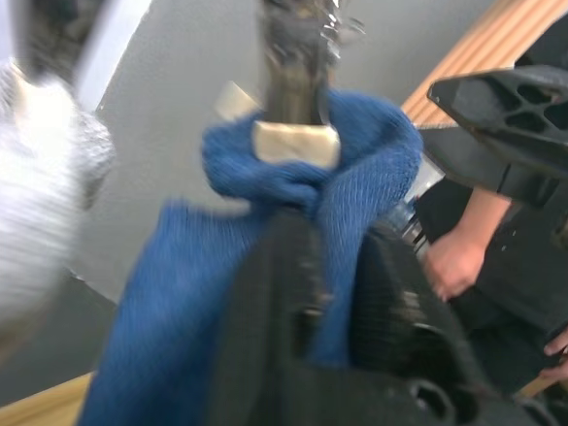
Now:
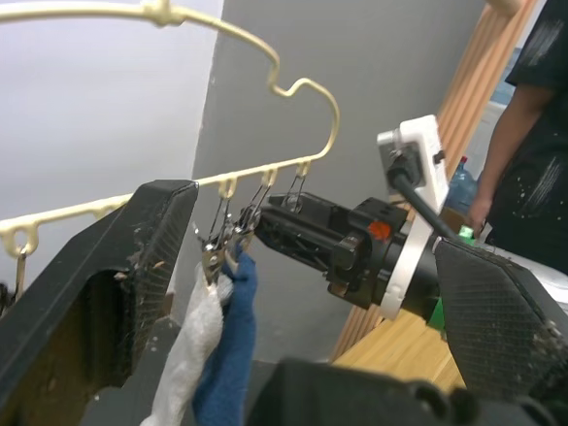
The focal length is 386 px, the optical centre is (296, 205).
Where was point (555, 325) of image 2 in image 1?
on the gripper
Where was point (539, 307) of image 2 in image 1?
on the gripper
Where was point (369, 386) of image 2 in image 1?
on the gripper
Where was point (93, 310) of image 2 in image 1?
on the gripper
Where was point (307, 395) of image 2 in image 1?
on the gripper
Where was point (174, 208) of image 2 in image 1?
on the gripper
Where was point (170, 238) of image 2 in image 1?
on the gripper
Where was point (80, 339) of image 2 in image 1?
on the gripper
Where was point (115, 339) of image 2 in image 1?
on the gripper
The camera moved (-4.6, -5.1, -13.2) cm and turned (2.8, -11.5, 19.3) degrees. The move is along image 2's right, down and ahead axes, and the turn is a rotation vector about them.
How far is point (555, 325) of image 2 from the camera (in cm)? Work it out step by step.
In image 1: it moves with the camera, so can't triangulate
Depth: about 6.6 cm
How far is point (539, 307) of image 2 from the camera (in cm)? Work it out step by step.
In image 1: it moves with the camera, so can't triangulate
Depth: about 7.0 cm
